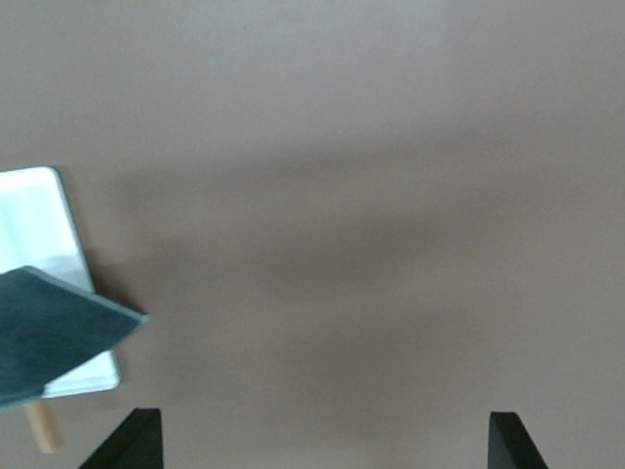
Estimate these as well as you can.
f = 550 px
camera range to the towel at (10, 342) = 0.50 m
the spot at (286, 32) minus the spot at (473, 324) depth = -0.09 m
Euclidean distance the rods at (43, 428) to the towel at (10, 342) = 0.08 m
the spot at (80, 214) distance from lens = 0.55 m
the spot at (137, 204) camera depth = 0.54 m
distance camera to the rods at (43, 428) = 0.51 m
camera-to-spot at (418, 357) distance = 0.59 m
